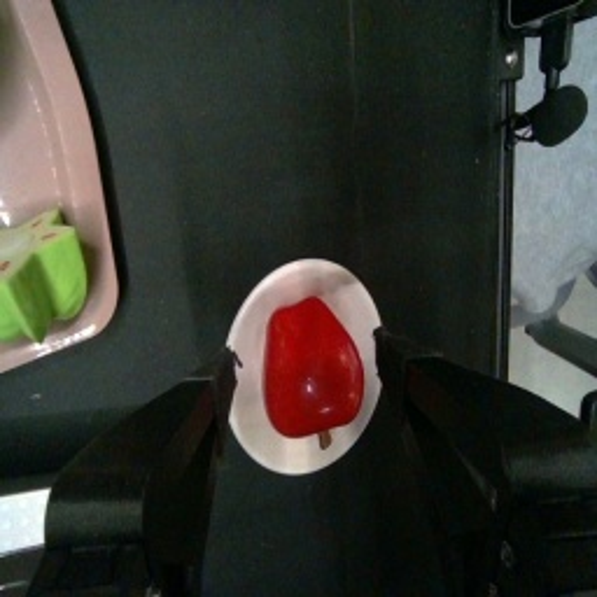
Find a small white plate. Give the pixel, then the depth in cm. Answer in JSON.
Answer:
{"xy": [350, 292], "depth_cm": 21.1}

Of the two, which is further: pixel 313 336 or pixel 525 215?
pixel 525 215

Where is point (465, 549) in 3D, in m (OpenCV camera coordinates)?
(0.045, 0.051, 0.099)

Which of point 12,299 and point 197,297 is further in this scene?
point 197,297

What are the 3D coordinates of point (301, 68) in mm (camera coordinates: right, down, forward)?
(1, -91, 190)

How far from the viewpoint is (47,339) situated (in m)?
0.164

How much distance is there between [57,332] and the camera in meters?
0.164

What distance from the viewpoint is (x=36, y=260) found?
0.139 m

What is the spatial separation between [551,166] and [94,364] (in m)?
0.463

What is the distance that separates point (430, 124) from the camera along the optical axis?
21.9 cm

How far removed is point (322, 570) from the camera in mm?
255

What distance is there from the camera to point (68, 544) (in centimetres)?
6.8

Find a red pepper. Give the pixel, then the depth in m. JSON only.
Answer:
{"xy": [311, 364], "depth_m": 0.172}

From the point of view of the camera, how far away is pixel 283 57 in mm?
186

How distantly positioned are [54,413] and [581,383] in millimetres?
741

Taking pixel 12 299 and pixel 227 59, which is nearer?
pixel 12 299

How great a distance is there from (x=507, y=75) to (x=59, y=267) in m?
0.263

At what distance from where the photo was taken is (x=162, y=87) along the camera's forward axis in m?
0.171
